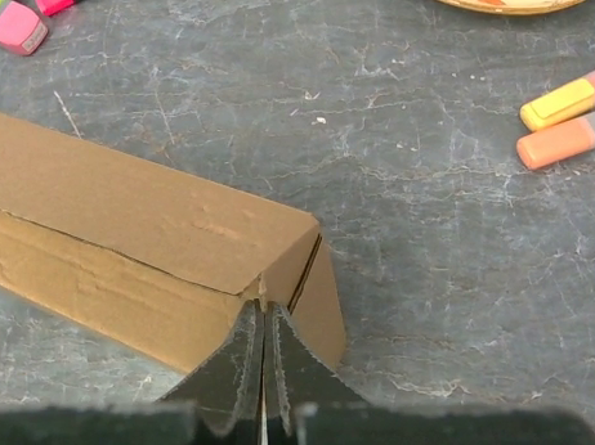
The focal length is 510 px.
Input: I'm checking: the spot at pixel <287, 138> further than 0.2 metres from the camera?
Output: Yes
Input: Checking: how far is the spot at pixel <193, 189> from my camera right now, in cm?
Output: ~18.2 centimetres
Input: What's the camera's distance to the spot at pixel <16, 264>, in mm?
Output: ~185 millimetres
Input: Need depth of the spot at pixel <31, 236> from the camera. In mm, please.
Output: ~179 millimetres
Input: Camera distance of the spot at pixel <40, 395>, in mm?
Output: ~358 millimetres
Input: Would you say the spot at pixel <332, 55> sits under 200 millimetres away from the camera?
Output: No
